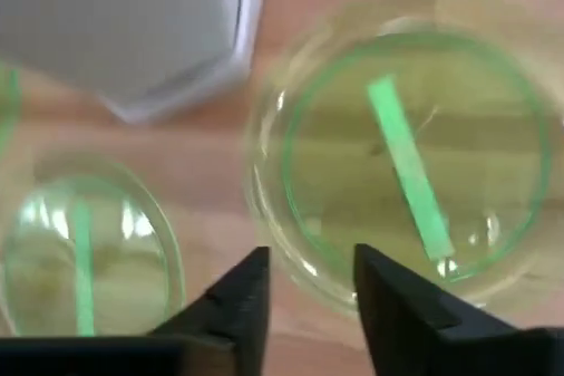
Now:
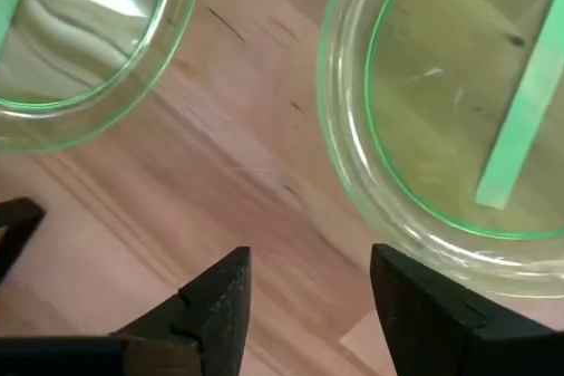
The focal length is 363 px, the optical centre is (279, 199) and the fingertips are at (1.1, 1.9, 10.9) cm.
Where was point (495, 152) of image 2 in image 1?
[417, 221]
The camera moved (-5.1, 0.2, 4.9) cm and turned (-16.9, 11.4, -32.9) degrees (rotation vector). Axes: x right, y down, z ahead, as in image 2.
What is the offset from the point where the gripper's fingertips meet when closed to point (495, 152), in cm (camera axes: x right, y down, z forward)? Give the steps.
Match in image 1: (417, 221)
Lens distortion: small
With the camera's turn undone = (417, 221) rotated by (16.9, -11.4, 32.9) degrees = (340, 169)
Shift in x = 340 - 495 = -155 px
Pixels from centre = 340 - 279 = 61 px
Depth = (focal length · move right - pixels from centre · move ahead) / shift = (363 · (-5.1) - 61 · 4.9) / (-155) = (-1851.3 - 298.9) / (-155) = -2150.2 / (-155) = 13.9 cm
Right of the camera = (x - centre x) · depth / focal length = (495 - 279) · 13.9 / 363 = 8.3 cm
Down from the camera = (y - centre y) · depth / focal length = (152 - 199) · 13.9 / 363 = -1.8 cm
Offset = (right, down, depth) - fingertips = (8.3, -1.8, 13.9) - (1.1, 1.9, 10.9) = (7.2, -3.7, 3.0) cm
Is that point where the fingertips would close? no
